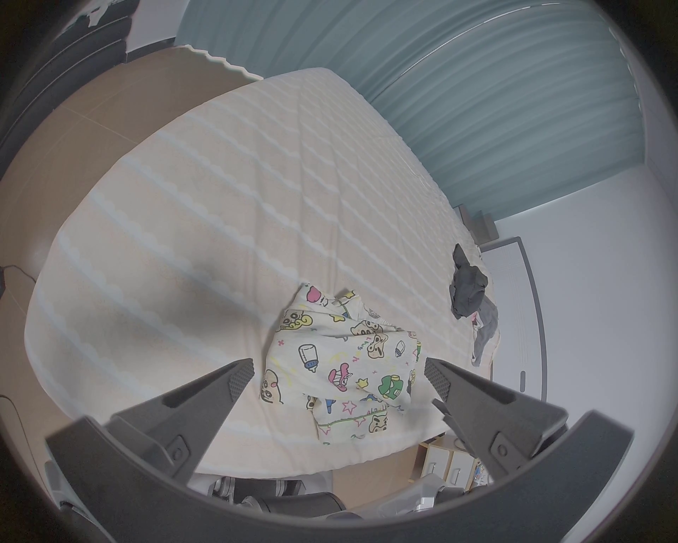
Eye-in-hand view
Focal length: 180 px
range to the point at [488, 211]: 157.2 cm
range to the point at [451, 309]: 69.4 cm
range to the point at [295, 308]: 25.4 cm
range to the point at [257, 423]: 18.9 cm
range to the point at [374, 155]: 61.9 cm
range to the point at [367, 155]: 57.7 cm
